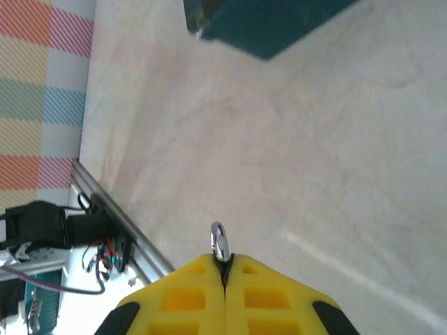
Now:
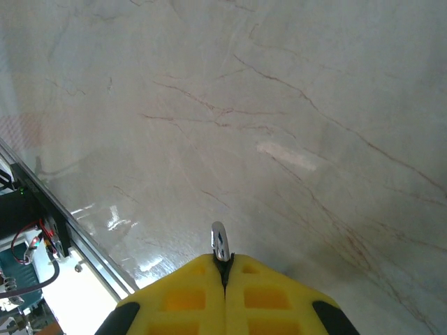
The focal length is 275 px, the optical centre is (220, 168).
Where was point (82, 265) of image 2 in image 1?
[136, 280]
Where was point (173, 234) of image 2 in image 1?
[242, 238]
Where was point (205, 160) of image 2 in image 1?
[279, 188]
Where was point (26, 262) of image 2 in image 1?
[87, 272]
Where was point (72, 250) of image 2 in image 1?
[128, 267]
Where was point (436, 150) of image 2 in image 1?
[388, 182]
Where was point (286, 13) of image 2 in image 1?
[332, 125]
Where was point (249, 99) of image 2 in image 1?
[310, 158]
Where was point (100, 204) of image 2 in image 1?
[181, 222]
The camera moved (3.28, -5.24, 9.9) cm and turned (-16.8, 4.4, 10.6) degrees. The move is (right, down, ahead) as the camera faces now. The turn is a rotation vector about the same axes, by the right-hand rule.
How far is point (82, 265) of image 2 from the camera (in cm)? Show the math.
In image 1: (136, 280)
Lens distortion: small
Without the rotation = (136, 280) rotated by (16.8, -4.4, -10.6) degrees = (134, 210)
Shift in y = 210 - 265 = -55 px
Pixels from centre = 210 - 168 = 42 px
Depth = (focal length * move down - pixels from centre * move ahead) / shift = (275 * (-5.24) - 42 * 9.9) / (-55) = (-1441 - 415.8) / (-55) = -1856.8 / (-55) = 33.8 cm
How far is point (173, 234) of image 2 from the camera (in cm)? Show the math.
In image 1: (242, 238)
Lens distortion: small
Without the rotation = (242, 238) rotated by (16.8, -4.4, -10.6) degrees = (225, 153)
Shift in y = 153 - 234 = -81 px
Pixels from centre = 153 - 168 = -15 px
Depth = (focal length * move down - pixels from centre * move ahead) / shift = (275 * (-5.24) - (-15) * 9.9) / (-81) = (-1441 - (-148.5)) / (-81) = -1292.5 / (-81) = 16.0 cm
